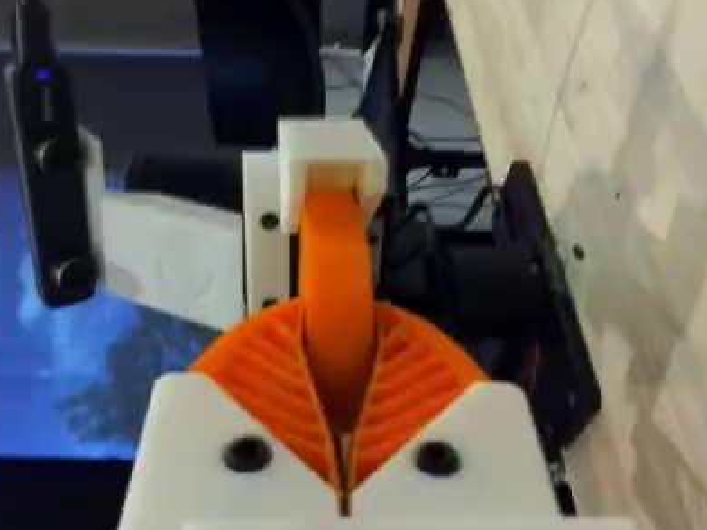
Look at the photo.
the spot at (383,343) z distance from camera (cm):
17
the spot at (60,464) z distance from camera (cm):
135
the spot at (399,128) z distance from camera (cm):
93
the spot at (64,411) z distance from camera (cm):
217
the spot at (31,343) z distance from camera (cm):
227
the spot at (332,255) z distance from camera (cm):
18
